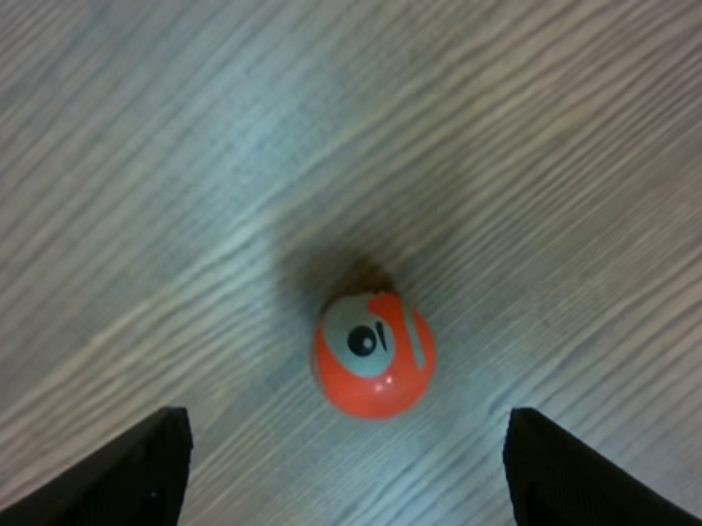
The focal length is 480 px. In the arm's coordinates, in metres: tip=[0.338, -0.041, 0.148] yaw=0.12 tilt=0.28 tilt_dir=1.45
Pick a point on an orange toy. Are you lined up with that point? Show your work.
Orange toy: at (375, 357)
Where the gripper would land: (319, 281)
Error right in the image ~ 0.022 m
Error up in the image ~ -0.021 m
Image right, in the arm's axes = (cos(yaw), sin(yaw)) = (cos(0.12), sin(0.12)) = (0.993, 0.120)
Image up, in the arm's axes = (-sin(yaw), cos(yaw)) = (-0.120, 0.993)
Move = error right * image right + error up * image up = 0.022 * (0.993, 0.120) + (-0.021) * (-0.120, 0.993) = (0.024, -0.018) m
Target = tip + move = (0.338, -0.041) + (0.024, -0.018) = (0.362, -0.059) m
Distance to move = sqrt(0.024**2 + (-0.018)**2) = 0.030 m
Lined up (within 0.02 m)? 0.030 >= 0.02, so no
